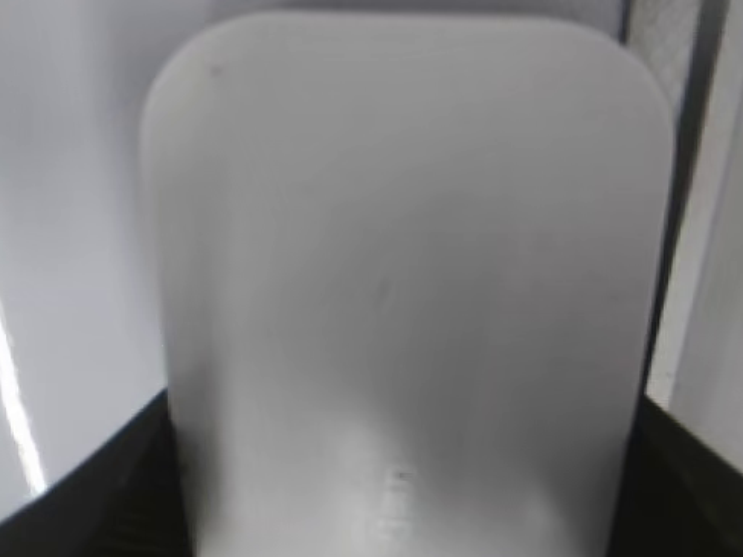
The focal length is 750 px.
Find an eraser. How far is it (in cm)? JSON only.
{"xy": [400, 283], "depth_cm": 9.3}
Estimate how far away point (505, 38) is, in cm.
8.3
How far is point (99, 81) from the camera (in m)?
0.120
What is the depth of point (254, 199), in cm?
9.0
